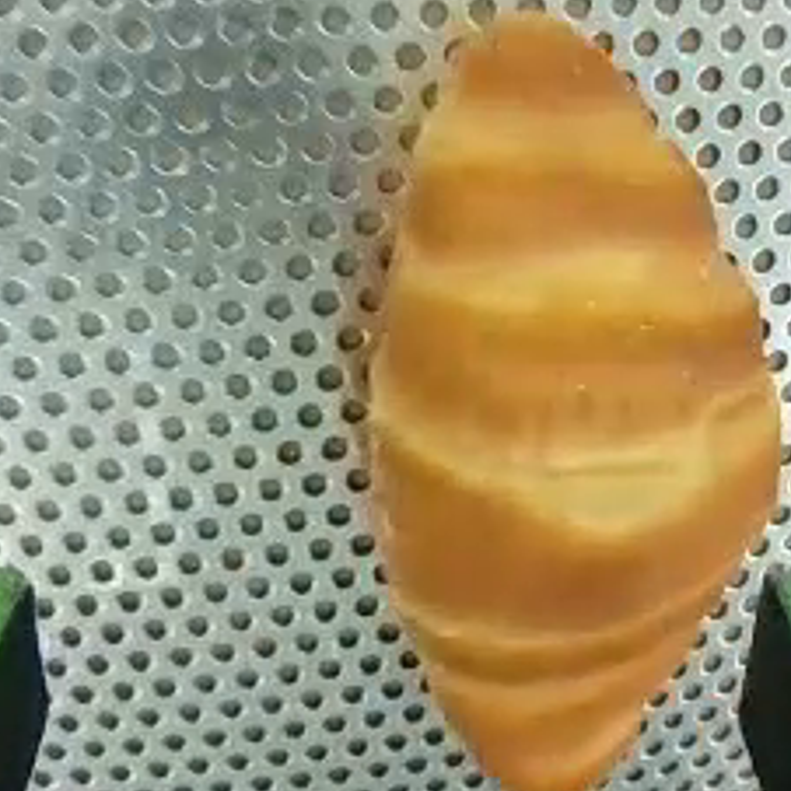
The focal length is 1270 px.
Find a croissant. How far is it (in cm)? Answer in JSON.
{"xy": [572, 393], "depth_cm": 17.7}
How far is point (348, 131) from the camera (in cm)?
20.7
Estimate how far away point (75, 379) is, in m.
0.21
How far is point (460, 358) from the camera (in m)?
0.18
